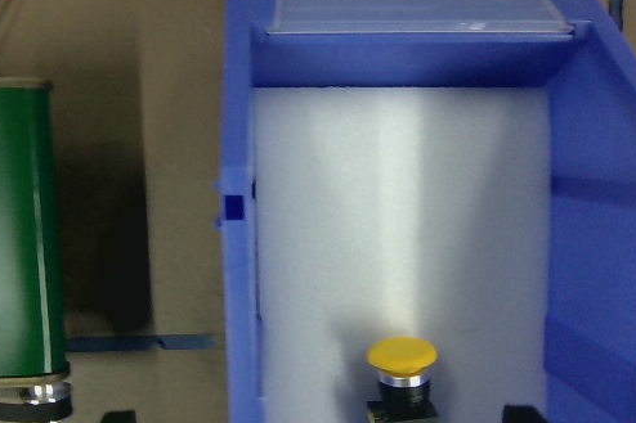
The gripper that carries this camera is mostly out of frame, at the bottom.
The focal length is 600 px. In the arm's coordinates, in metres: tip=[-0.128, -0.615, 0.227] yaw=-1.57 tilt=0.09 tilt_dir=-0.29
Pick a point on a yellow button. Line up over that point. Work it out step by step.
Yellow button: pixel (402, 358)
Where the gripper would land: (285, 296)
Gap right in the picture ≈ 0.063 m
Gap up in the picture ≈ -0.033 m
Picture right, in the arm's axes = (cos(yaw), sin(yaw)) = (cos(-1.57), sin(-1.57)) = (0.001, -1.000)
Picture up, in the arm's axes = (-sin(yaw), cos(yaw)) = (1.000, 0.001)
Move = gap right × picture right + gap up × picture up = 0.063 × (0.001, -1.000) + (-0.033) × (1.000, 0.001) = (-0.033, -0.063) m
Goal = tip + move = (-0.128, -0.615) + (-0.033, -0.063) = (-0.161, -0.678) m
Length of the move = √((-0.033)² + (-0.063)²) = 0.071 m
Lined up before moving (within 0.02 m)? 0.071 ≥ 0.02, so no
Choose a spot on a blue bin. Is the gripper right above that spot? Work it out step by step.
Blue bin: pixel (610, 338)
Where the gripper would land: (285, 296)
Gap right in the picture ≈ 0.160 m
Gap up in the picture ≈ -0.016 m
Picture right, in the arm's axes = (cos(yaw), sin(yaw)) = (cos(-1.57), sin(-1.57)) = (0.001, -1.000)
Picture up, in the arm's axes = (-sin(yaw), cos(yaw)) = (1.000, 0.001)
Move = gap right × picture right + gap up × picture up = 0.160 × (0.001, -1.000) + (-0.016) × (1.000, 0.001) = (-0.016, -0.160) m
Goal = tip + move = (-0.128, -0.615) + (-0.016, -0.160) = (-0.144, -0.775) m
Length of the move = √((-0.016)² + (-0.160)²) = 0.161 m
Lined up (within 0.02 m)? 0.161 ≥ 0.02, so no
